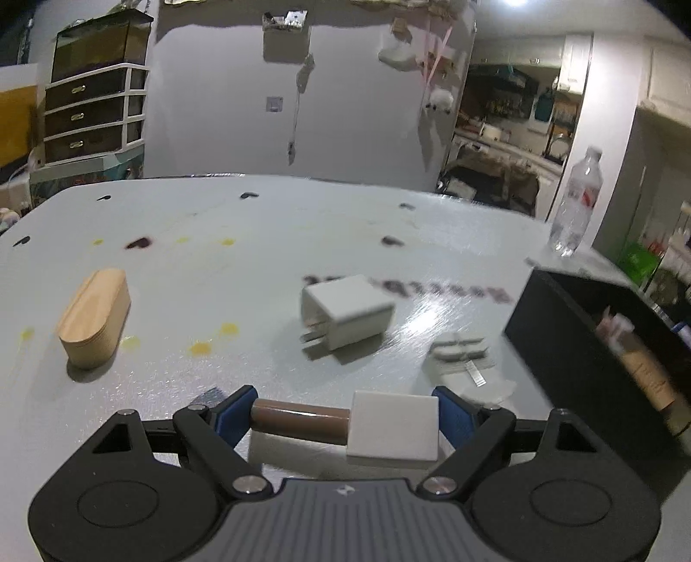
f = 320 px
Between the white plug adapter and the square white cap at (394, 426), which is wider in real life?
The white plug adapter

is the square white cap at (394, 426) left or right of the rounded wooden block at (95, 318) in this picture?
Right

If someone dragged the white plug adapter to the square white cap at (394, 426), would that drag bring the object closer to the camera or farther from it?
Closer

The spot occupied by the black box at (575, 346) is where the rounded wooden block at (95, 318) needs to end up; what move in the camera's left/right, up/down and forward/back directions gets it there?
Right: 315 millimetres, down: 19 millimetres, forward: 20 millimetres

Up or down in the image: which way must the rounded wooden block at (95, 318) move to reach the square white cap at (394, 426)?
Down

